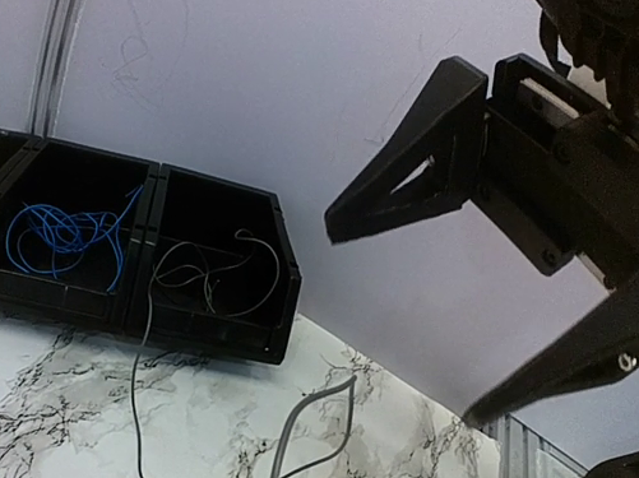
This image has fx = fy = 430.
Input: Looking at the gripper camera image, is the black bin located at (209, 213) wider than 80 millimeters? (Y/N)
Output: Y
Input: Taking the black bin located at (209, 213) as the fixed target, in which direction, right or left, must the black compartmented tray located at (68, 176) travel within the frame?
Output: right
